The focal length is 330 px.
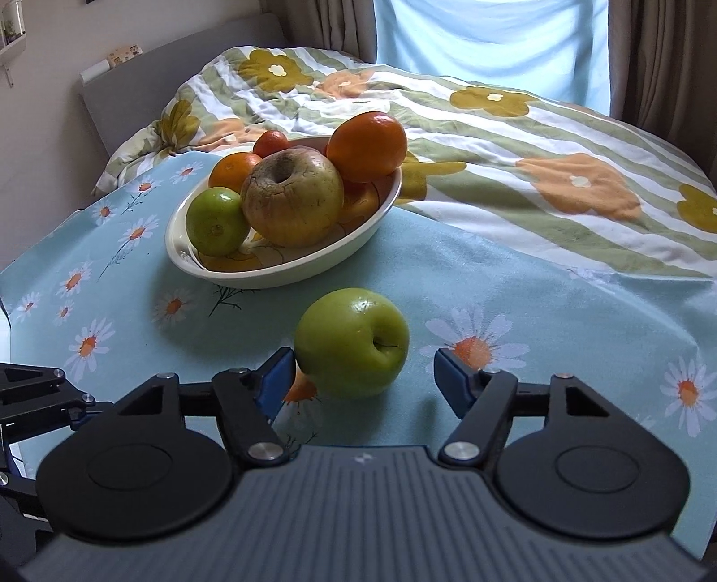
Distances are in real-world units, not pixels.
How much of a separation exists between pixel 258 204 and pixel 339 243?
0.199 ft

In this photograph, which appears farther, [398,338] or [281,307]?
[281,307]

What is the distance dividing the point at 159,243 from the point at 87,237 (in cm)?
18.0

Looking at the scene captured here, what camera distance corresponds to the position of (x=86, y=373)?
195 mm

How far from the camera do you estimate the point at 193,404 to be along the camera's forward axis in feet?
0.267

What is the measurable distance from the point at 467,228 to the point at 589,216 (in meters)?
0.244

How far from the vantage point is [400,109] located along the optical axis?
0.896m

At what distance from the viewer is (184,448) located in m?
0.052

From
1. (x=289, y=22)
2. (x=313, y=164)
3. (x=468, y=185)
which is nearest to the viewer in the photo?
(x=313, y=164)

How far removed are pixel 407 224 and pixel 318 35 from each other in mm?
1625

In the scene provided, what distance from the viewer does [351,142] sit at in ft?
0.736

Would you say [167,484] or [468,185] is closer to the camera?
[167,484]

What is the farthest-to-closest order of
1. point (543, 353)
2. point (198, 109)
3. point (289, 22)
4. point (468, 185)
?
point (289, 22)
point (198, 109)
point (468, 185)
point (543, 353)

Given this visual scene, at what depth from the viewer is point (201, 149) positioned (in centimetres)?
93.6

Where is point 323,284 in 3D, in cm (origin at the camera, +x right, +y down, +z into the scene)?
(-2.6, 0.6, 22.6)

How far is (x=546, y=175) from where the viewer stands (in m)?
0.586

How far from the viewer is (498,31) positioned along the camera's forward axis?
1.045 metres

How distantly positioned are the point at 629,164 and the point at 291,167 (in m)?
0.838

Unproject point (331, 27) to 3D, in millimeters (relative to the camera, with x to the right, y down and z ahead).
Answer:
(-149, -1224, 1309)

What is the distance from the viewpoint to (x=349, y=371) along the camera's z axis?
122mm

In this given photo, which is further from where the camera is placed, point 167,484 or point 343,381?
point 343,381

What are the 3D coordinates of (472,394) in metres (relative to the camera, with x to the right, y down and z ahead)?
(0.033, 0.035, 0.091)

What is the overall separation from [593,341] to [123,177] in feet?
4.408
